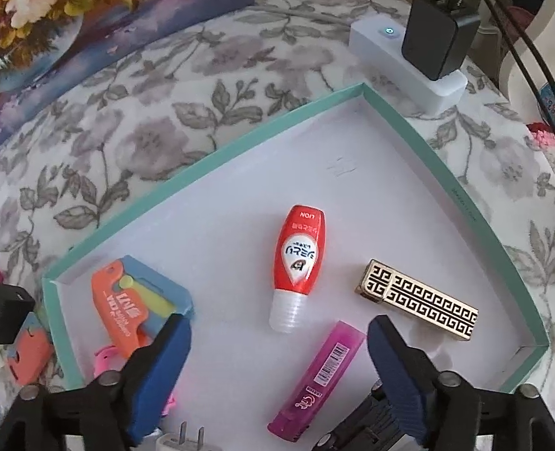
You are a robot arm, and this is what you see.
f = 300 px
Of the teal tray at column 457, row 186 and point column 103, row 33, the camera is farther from point column 103, row 33.
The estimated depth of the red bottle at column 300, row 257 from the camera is 17 centimeters.
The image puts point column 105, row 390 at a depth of 6 centimeters.
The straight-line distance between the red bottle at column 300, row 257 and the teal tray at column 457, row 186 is 11 centimeters.
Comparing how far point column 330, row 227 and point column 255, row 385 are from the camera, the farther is point column 330, row 227.
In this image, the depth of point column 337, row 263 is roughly 19 centimeters.
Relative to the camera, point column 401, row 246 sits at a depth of 19 centimeters.
